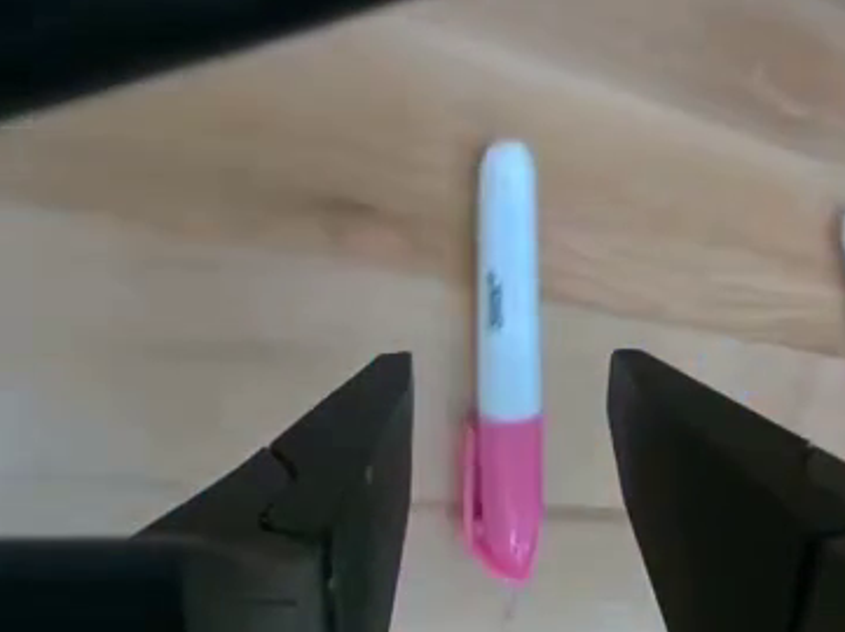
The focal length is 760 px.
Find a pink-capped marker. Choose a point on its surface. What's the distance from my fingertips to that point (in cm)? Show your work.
Where the fingertips would meet: pixel (520, 390), depth ≈ 11.0 cm
Pink-capped marker: pixel (499, 366), depth ≈ 14.4 cm
Ahead = object depth - fingertip depth = 14.4 - 11.0 = 3.4 cm
Right of the fingertips ≈ -0.1 cm
Down from the fingertips ≈ 0.1 cm
Straight-line distance = √(ahead² + right² + down²) = √(3.4² + (-0.1)² + 0.1²) = 3.4 cm
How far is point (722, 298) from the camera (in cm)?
17.0
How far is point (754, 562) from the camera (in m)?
0.068
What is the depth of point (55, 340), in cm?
12.0
